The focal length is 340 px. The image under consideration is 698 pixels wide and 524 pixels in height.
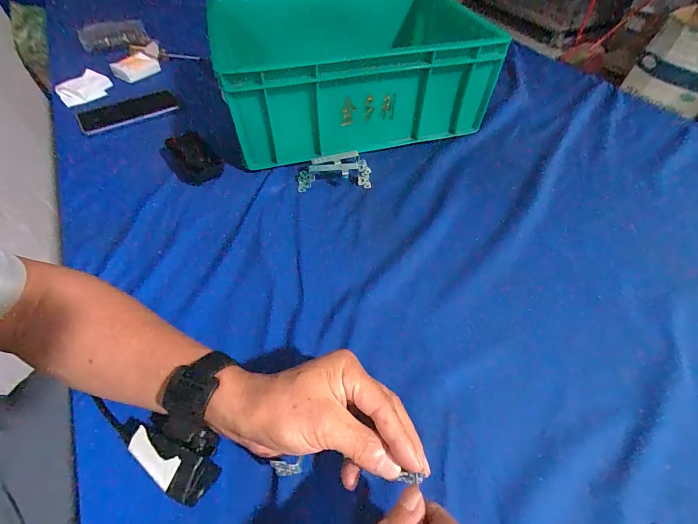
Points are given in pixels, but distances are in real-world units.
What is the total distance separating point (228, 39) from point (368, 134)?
0.49 m

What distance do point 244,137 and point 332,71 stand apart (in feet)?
0.50

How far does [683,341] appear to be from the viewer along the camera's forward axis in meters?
0.35

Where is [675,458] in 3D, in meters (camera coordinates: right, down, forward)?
(0.272, 0.163, 0.282)

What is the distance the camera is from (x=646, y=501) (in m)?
0.26

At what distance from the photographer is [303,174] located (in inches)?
19.93

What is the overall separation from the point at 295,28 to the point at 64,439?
0.82 m

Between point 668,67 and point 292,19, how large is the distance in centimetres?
199.5

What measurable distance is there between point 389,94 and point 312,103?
111 millimetres

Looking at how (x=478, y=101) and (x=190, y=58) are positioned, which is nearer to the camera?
(x=478, y=101)

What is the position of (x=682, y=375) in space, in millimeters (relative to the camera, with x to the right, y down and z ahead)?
(320, 109, 324)

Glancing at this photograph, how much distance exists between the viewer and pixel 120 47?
0.70m

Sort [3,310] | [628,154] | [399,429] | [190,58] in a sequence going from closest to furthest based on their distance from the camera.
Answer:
1. [399,429]
2. [3,310]
3. [628,154]
4. [190,58]

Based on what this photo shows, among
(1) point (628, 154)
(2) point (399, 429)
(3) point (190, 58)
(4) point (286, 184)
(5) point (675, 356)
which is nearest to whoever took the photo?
(2) point (399, 429)

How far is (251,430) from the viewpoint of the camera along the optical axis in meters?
0.23

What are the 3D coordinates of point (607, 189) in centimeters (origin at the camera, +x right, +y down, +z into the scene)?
(38.5, -10.8, 50.3)

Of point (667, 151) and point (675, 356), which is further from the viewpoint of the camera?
point (667, 151)

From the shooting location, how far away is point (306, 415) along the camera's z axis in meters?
0.23

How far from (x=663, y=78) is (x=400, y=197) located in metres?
2.10

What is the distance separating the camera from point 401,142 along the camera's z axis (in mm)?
553

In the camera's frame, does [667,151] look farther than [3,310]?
Yes

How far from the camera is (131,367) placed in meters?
0.27

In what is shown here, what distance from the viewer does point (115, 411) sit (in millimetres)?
295
